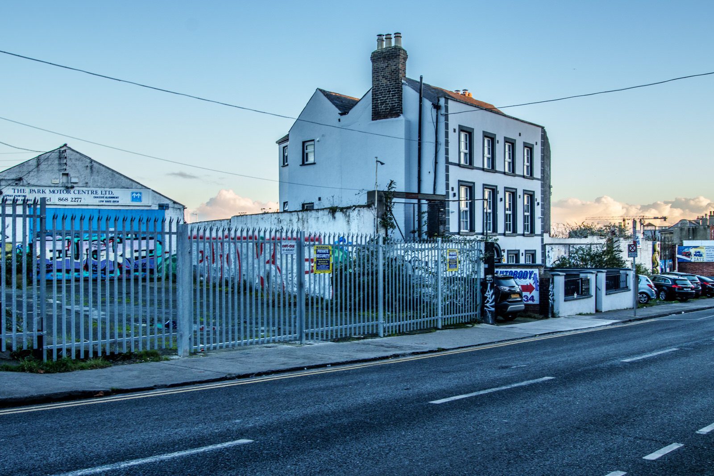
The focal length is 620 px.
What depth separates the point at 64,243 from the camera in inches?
403

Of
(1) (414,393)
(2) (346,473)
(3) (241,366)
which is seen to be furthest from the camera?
(3) (241,366)

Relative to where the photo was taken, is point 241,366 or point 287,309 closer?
point 241,366

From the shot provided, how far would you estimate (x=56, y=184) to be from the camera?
36.2 meters

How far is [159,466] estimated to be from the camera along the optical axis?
18.1 feet

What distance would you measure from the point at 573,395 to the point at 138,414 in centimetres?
589

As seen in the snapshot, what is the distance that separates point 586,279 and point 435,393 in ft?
62.7

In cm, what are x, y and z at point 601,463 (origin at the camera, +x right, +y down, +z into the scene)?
(224, 207, 568)

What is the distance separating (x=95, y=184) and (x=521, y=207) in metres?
25.2

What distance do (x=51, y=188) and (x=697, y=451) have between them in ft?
120

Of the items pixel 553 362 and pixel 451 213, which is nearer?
pixel 553 362

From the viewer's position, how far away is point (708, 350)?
45.6 ft

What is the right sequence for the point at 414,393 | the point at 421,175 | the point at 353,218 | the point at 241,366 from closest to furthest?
the point at 414,393 < the point at 241,366 < the point at 353,218 < the point at 421,175

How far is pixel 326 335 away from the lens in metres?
15.0

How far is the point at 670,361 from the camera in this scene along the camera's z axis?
12.3m

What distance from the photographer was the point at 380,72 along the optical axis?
30922mm

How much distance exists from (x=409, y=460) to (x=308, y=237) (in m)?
9.24

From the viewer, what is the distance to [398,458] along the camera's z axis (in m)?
5.78

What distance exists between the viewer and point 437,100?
2992cm

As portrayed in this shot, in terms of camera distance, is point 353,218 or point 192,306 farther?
point 353,218

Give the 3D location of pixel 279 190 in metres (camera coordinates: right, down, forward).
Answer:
(-4.80, -2.96, 38.44)

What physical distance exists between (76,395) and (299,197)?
2740 cm

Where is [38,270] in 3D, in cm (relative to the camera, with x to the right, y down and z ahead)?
(-577, 59, 1125)
